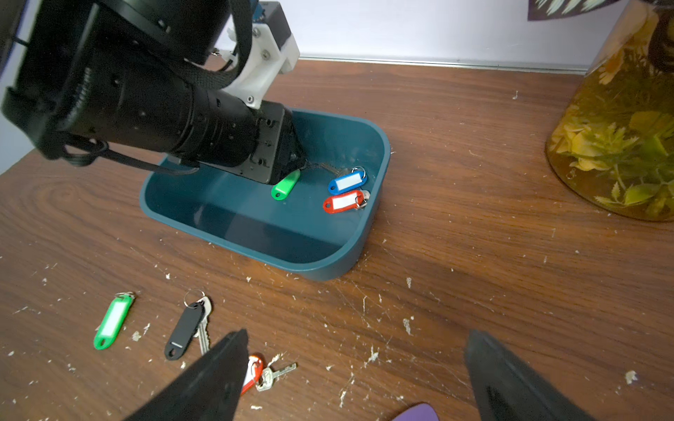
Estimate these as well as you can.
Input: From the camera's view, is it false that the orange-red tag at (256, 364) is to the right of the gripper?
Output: Yes.
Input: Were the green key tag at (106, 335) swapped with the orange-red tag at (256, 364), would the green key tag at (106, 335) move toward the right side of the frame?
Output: Yes.
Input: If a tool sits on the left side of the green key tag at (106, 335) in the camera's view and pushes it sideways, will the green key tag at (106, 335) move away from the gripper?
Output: No.
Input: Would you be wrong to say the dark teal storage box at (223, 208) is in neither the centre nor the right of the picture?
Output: No.
